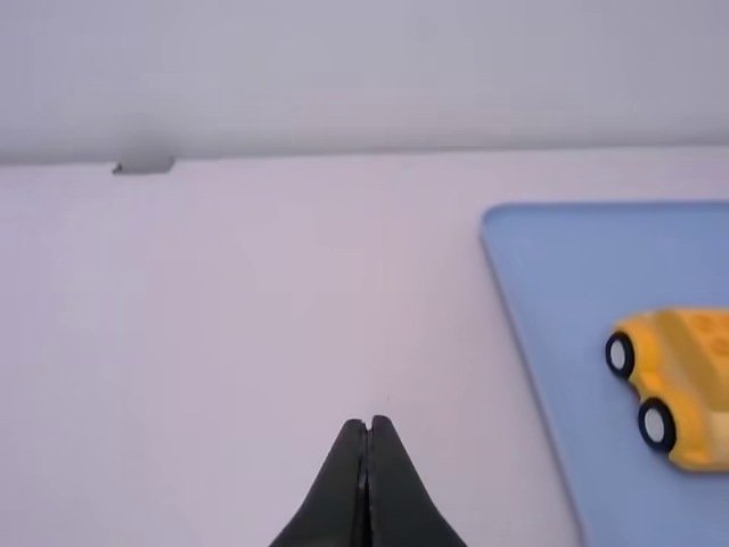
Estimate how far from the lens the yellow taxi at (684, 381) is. around 0.236 m
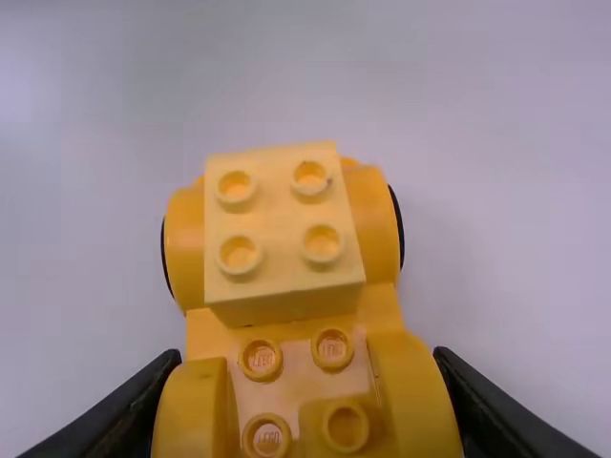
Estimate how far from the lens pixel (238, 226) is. around 0.081 m
